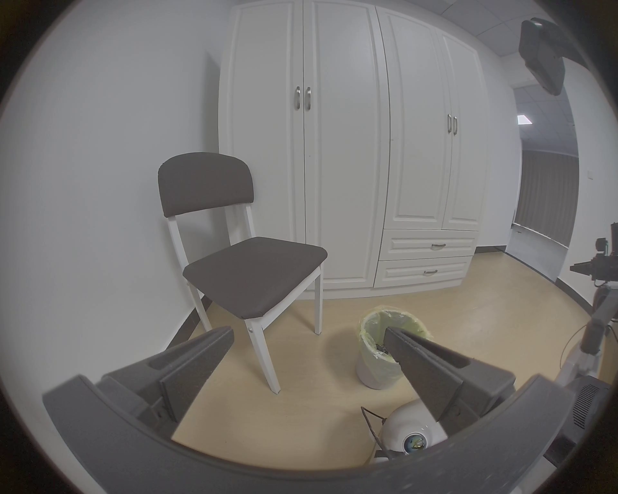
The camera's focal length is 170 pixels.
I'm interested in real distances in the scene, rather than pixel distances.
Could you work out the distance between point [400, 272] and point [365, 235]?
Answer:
about 34.8 cm
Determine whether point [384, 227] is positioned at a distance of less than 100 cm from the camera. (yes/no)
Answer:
yes
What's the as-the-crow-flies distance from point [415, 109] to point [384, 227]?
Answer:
about 63.2 cm
